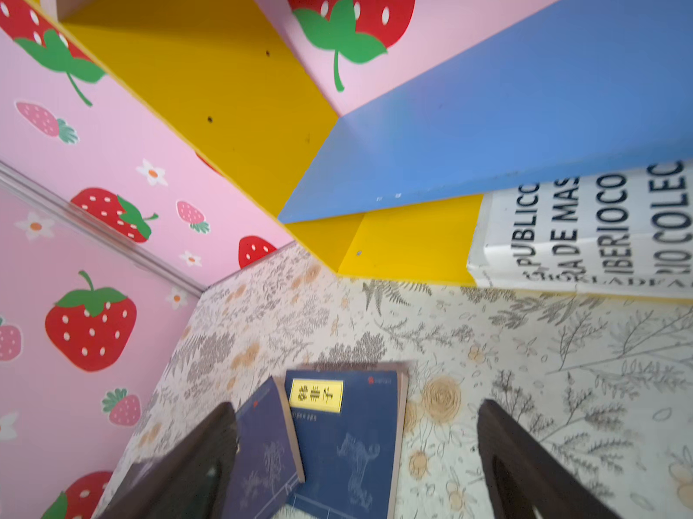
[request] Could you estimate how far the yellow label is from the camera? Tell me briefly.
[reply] I'd say 355 mm.
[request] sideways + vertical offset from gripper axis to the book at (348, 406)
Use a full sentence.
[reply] The gripper should go 7 mm to the left and 196 mm down.
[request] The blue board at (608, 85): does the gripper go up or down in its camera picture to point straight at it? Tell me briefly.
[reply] Move the hand up.
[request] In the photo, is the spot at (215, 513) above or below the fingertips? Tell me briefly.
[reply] The spot at (215, 513) appears below the fingertips in the photo.
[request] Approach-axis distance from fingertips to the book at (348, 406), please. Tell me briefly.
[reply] About 153 mm along the axis.
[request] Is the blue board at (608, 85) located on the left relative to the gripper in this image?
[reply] no
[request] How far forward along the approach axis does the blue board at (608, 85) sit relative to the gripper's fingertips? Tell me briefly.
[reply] Approximately 149 mm.
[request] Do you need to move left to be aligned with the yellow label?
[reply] yes
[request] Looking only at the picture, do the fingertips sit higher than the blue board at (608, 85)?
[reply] No.
